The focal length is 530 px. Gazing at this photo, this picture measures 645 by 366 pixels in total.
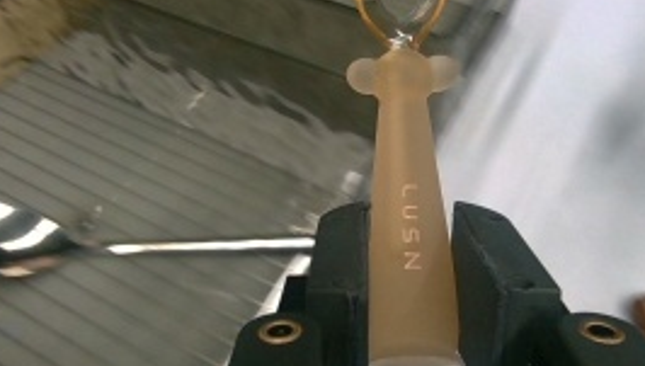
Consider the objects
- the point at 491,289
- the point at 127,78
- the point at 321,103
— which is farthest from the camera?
the point at 127,78

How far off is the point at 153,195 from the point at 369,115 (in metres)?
0.12

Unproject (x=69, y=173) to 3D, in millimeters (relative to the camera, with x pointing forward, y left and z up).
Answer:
(277, 128, 4)

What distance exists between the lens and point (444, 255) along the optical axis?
0.294 feet

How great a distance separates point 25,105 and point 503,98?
0.893 feet

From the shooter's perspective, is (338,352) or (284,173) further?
(284,173)

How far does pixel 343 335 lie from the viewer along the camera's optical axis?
0.07 m

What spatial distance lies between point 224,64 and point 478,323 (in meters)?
0.19

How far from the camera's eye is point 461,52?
24.7 cm

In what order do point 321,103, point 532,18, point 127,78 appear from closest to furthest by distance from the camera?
point 321,103 < point 127,78 < point 532,18

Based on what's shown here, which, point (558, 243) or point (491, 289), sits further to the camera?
point (558, 243)

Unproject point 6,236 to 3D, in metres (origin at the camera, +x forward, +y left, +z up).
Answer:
(0.230, 0.133, -0.023)

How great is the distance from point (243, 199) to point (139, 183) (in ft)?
0.18

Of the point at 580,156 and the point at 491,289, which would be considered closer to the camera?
the point at 491,289

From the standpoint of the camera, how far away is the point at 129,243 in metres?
0.25

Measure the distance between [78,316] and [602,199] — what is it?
255 mm

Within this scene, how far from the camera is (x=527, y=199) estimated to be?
0.26 m

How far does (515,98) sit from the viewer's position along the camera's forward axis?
0.31 m

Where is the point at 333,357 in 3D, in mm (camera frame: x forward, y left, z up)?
(72, -2, -24)

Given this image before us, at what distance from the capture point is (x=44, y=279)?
240 mm

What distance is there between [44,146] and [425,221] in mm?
256

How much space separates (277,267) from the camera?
240mm

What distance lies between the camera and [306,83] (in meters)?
0.22
